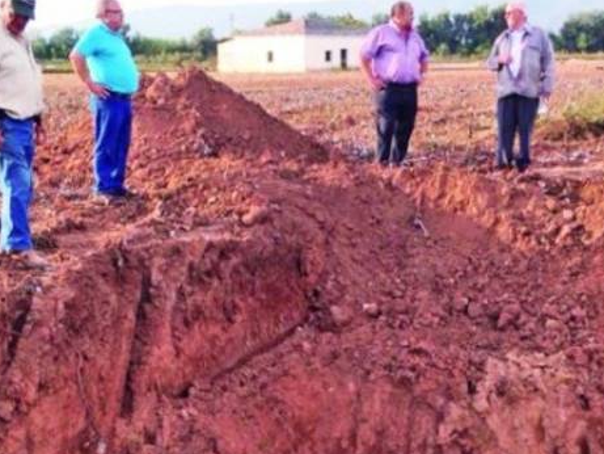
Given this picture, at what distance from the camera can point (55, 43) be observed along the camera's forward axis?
58959 mm

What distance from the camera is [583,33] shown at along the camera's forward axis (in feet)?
205

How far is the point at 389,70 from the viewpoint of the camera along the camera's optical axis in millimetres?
8538

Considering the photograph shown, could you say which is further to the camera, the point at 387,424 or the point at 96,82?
the point at 96,82

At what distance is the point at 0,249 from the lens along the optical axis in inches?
234

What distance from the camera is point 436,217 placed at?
23.6 ft

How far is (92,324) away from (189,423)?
2.41 ft

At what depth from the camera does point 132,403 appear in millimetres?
5325

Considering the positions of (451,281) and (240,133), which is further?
(240,133)

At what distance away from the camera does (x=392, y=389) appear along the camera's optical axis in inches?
227

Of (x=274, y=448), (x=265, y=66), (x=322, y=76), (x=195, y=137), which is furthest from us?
(x=265, y=66)

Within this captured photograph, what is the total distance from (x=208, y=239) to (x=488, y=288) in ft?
6.09

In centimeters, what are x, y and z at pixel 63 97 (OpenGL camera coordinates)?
(-566, 306, -2371)

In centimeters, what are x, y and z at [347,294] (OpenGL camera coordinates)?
(29, -43, -642)

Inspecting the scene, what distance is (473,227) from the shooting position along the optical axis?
23.1ft

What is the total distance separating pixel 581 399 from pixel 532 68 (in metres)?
3.62

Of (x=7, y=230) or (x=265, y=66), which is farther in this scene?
(x=265, y=66)

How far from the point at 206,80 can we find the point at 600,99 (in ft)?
17.4

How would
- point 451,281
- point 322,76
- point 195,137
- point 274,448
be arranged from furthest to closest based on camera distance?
point 322,76 → point 195,137 → point 451,281 → point 274,448

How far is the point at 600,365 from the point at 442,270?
126 cm

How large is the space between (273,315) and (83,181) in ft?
10.5

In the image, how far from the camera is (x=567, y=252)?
6734mm

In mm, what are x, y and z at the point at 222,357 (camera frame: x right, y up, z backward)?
(-471, -767, -5904)
